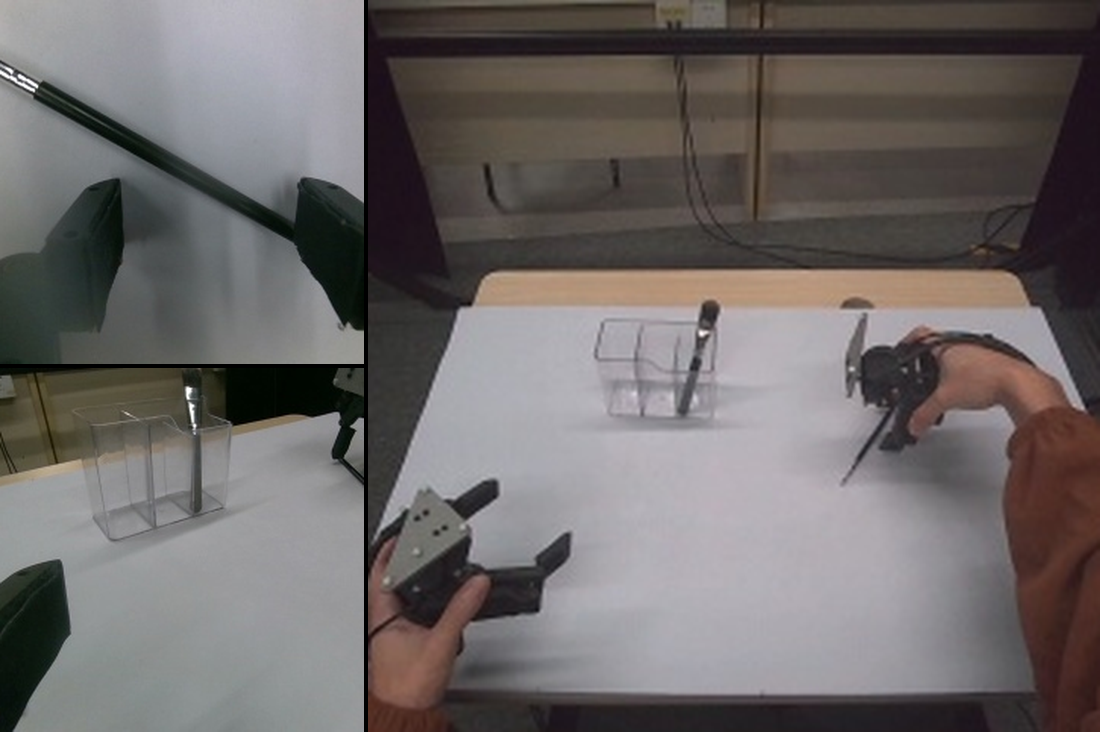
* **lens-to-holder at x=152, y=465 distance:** 10.7 inches
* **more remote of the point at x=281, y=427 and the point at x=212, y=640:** the point at x=281, y=427
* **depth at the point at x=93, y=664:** 7.5 inches
